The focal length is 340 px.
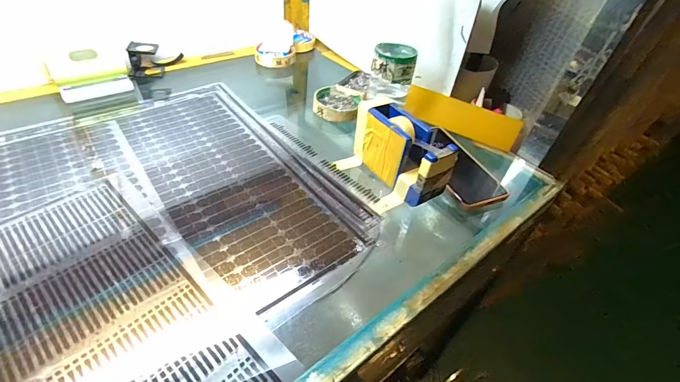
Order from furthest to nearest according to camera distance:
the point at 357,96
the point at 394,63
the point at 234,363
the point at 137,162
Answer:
the point at 357,96 > the point at 394,63 > the point at 137,162 > the point at 234,363

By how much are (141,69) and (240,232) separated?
44.6cm

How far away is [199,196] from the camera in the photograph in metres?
0.397

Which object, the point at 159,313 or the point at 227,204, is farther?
the point at 227,204

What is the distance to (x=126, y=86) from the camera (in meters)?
0.578

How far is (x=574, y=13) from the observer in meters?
0.468

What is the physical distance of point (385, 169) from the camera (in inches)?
17.00

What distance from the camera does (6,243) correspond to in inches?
12.92

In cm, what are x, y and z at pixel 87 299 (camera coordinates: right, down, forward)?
(-22.0, 9.5, 29.4)

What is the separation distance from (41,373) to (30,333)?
0.126ft

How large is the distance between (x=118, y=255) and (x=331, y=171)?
258 millimetres

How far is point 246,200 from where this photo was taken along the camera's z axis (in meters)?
0.398

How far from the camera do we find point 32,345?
0.863 feet

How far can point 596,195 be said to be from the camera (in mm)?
901

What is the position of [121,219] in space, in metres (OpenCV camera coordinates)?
(-0.235, 0.031, 0.362)

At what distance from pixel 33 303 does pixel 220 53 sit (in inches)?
22.25

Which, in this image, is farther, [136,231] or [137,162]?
[137,162]

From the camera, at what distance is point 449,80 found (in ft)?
1.798

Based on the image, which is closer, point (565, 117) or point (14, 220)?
point (14, 220)

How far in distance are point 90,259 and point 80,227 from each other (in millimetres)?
49

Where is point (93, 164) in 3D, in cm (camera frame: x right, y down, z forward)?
(-30.9, -3.3, 42.3)

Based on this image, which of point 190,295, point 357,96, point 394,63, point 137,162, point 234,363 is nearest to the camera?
point 234,363

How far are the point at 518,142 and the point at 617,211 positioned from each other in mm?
549
